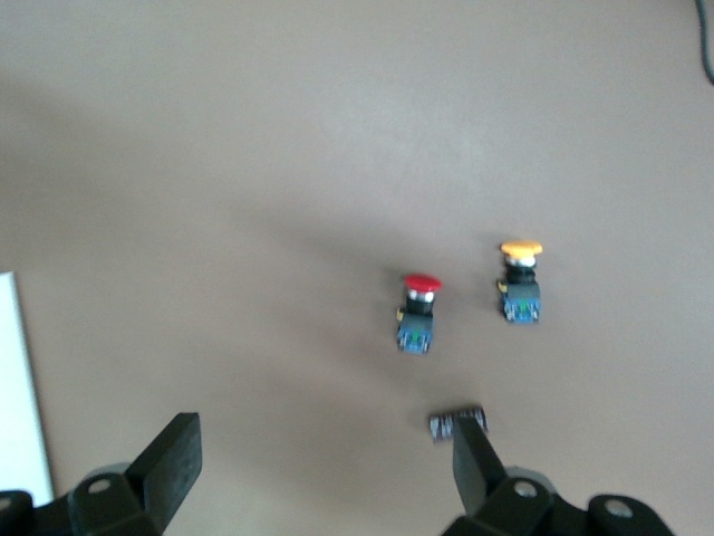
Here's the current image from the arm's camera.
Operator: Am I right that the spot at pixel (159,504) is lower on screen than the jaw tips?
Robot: Yes
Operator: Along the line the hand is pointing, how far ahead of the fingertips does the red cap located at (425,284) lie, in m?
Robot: 0.282 meters
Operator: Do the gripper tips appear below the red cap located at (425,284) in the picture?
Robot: Yes
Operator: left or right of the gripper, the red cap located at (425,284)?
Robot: Right
